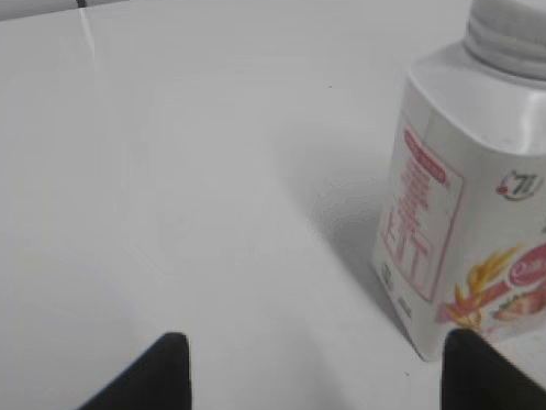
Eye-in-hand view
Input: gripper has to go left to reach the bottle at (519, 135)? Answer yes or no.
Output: No
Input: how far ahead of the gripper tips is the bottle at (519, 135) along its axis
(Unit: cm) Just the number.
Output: 1.7
